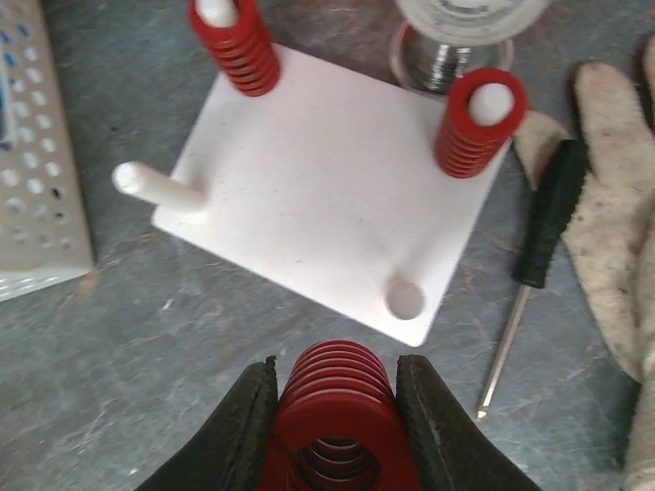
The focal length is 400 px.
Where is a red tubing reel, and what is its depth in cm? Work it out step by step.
Position in the image: (242, 46)
Edge pixels: (211, 54), (266, 31)
Span in pixels = sqrt((266 - 211)^2 + (54 - 31)^2) = 60 px
True span ≈ 2.7 cm
Depth = focal length * true span / span in pixels = 400 * 2.7 / 60 = 18.0 cm
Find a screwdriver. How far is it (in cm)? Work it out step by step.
Position in the image: (558, 193)
Edge pixels: (477, 416), (577, 140)
Span in pixels = sqrt((577 - 477)^2 + (416 - 140)^2) = 294 px
True span ≈ 14.4 cm
Depth = focal length * true span / span in pixels = 400 * 14.4 / 294 = 19.6 cm
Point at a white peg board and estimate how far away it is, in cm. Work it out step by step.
Position in the image: (333, 202)
Edge pixels: (198, 117), (465, 242)
Span in pixels = sqrt((465 - 198)^2 + (242 - 117)^2) = 295 px
True span ≈ 15.7 cm
Depth = focal length * true span / span in pixels = 400 * 15.7 / 295 = 21.3 cm
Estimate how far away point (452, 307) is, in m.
0.21
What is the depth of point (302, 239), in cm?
20.6
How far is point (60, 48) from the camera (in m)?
0.25
